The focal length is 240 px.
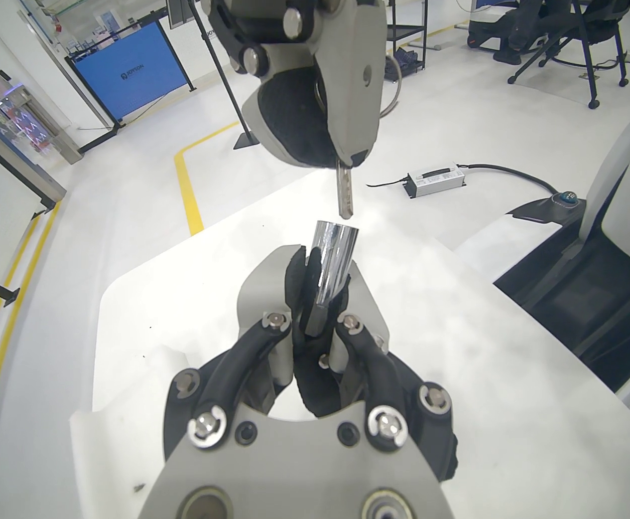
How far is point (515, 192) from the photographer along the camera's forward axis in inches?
47.08

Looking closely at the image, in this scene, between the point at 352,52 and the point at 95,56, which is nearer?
the point at 352,52

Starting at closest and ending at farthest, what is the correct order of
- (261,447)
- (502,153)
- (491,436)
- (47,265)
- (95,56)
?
(261,447)
(491,436)
(502,153)
(47,265)
(95,56)

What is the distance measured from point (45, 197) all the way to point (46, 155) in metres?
1.459

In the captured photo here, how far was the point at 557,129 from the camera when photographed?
1.426 m

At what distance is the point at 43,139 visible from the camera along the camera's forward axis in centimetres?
307.4

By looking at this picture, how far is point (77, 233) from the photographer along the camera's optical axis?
2039 mm

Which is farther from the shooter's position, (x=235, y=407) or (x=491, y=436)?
(x=491, y=436)

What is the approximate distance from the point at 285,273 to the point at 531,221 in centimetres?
86.7

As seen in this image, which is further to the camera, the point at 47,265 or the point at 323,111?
the point at 47,265

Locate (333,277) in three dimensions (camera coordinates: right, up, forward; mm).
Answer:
(8, -8, 104)

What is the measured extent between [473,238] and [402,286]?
503 mm

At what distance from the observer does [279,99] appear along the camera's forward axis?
0.292ft

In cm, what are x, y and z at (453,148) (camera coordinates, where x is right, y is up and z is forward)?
(86.7, 69.7, 152.6)

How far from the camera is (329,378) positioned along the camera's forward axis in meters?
0.105

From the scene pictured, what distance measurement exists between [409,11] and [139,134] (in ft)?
15.280

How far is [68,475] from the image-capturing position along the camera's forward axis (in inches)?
31.99

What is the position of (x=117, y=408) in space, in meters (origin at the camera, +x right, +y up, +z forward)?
(-0.280, -0.211, 0.302)

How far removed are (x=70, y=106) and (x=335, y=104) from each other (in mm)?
5424

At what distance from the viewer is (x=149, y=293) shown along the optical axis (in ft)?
1.465

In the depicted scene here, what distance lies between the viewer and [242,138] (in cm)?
229.5

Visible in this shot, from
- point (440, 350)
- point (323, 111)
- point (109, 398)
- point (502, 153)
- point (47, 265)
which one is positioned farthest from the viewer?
point (47, 265)

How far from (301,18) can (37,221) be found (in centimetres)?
409.3
